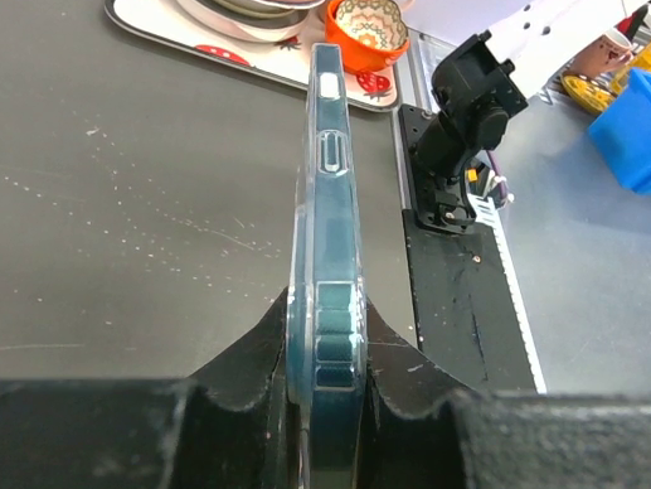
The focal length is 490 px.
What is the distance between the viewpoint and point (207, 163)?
46.0 centimetres

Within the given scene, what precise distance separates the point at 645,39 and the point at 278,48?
37.85 inches

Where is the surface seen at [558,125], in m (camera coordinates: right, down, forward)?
(0.369, -0.189, 0.774)

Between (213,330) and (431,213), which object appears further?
(431,213)

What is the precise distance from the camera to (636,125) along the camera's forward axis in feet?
2.32

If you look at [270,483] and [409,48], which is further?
[409,48]

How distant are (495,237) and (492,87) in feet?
0.57

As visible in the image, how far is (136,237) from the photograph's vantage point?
38.8 centimetres

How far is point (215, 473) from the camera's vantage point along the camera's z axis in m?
0.05

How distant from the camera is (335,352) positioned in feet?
0.25

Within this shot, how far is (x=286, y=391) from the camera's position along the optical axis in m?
0.08

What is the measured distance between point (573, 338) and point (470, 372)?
0.486 ft

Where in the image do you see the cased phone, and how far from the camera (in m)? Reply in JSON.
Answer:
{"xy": [328, 158], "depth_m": 0.110}

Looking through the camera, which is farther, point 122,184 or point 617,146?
point 617,146

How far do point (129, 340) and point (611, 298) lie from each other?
0.52 metres

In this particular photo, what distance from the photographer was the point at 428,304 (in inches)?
18.18

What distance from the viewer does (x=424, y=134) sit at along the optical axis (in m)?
0.55

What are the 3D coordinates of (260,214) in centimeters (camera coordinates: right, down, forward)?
(-6.0, -2.7, 44.9)
